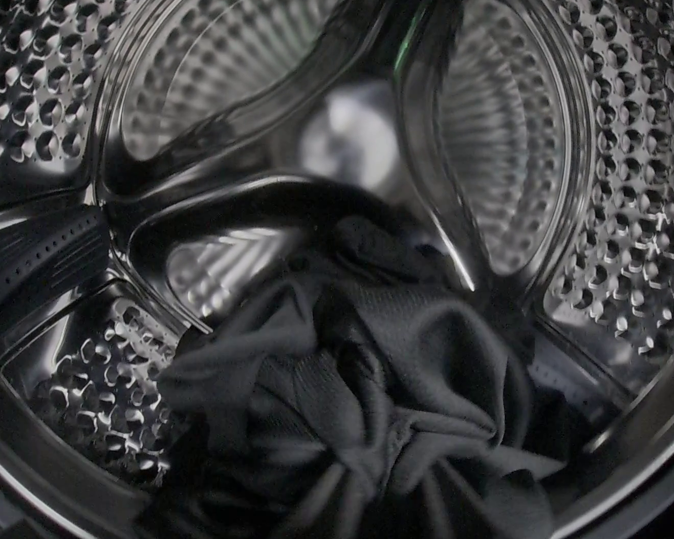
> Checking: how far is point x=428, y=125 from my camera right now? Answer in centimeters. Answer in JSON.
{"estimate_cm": 18.7}
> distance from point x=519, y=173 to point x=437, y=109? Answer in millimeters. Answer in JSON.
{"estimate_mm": 145}
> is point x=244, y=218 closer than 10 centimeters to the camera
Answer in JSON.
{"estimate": false}
